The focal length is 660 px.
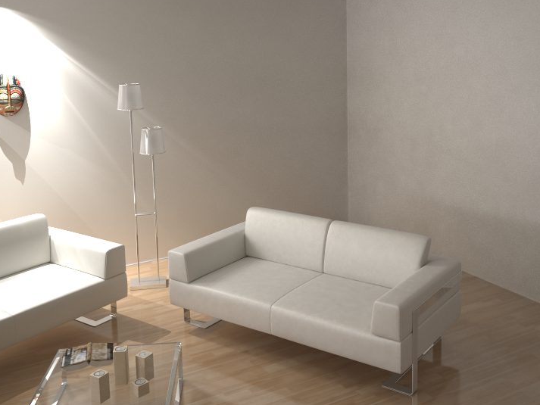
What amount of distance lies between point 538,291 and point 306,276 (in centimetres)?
182

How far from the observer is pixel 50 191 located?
565cm

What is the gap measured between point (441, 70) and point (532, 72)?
964mm

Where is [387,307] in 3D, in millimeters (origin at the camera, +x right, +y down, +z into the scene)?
(641, 567, 3693)

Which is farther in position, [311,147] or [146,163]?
[311,147]

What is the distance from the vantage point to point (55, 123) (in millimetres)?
5537

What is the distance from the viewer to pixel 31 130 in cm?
546

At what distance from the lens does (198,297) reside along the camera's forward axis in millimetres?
4578

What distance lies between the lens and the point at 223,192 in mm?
6406

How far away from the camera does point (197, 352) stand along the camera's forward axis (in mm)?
4492

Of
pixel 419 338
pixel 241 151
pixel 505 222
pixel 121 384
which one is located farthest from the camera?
pixel 241 151

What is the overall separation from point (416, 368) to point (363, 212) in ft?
10.3

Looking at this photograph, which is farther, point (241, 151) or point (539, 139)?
point (241, 151)

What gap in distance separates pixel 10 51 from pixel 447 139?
12.0 ft

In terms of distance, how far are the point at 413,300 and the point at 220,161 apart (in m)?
3.00

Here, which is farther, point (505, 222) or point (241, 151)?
point (241, 151)

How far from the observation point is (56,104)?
5.50 metres

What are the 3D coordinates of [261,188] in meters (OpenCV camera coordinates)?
(-0.08, -0.14, 6.60)

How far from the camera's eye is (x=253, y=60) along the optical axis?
6248 mm

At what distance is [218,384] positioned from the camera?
4.09 m

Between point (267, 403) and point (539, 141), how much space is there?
267 centimetres

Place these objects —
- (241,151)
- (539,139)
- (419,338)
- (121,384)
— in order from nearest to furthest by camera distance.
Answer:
(121,384) < (419,338) < (539,139) < (241,151)

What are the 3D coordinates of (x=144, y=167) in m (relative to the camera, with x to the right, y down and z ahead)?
(-1.12, -0.32, 5.98)
